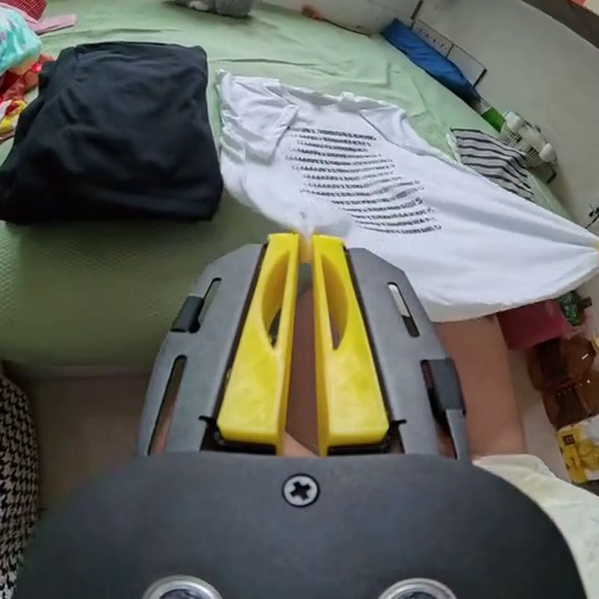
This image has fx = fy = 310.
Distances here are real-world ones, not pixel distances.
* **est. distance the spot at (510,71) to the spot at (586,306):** 147 centimeters
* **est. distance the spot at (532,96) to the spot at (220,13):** 186 centimeters
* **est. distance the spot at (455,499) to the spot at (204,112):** 69 centimeters
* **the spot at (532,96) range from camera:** 127 centimeters
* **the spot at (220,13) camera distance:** 116 centimeters
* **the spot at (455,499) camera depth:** 5 centimeters
